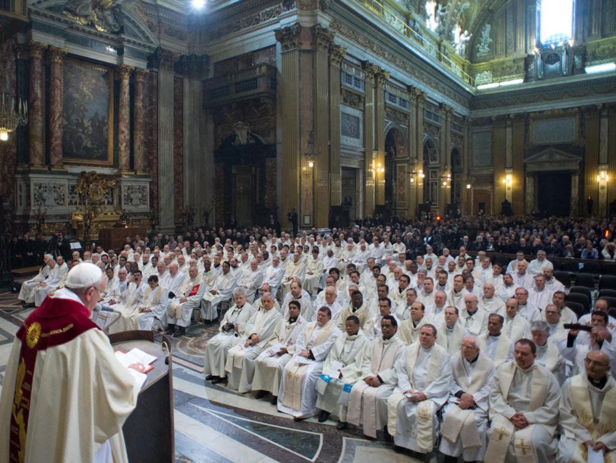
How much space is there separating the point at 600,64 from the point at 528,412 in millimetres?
32637

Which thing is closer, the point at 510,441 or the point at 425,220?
the point at 510,441

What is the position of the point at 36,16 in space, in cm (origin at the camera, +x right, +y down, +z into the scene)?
(-885, -698, 1420)

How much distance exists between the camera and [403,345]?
473 centimetres

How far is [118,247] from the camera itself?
49.2 ft

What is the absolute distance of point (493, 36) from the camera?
3261 cm

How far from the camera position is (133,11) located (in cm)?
1685

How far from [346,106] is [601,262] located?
1180 centimetres

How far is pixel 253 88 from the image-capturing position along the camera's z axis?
56.0 ft

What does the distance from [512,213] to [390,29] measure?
57.6ft

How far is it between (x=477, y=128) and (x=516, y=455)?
3370 centimetres

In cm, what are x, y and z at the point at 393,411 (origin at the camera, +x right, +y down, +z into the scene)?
(81, 171, 415)

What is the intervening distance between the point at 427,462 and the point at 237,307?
133 inches

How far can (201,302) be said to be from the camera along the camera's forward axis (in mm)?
8670

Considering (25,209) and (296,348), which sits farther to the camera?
(25,209)

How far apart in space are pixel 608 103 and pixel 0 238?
33505 millimetres

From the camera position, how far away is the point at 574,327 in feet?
13.6

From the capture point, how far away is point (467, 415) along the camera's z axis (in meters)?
3.87

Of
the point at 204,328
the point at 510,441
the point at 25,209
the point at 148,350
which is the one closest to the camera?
the point at 148,350

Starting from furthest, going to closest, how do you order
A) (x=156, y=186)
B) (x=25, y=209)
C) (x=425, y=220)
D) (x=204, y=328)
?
(x=425, y=220) > (x=156, y=186) > (x=25, y=209) > (x=204, y=328)

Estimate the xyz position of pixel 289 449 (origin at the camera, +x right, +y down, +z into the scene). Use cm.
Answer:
(-17, 206, 412)

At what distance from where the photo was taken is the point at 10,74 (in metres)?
14.3
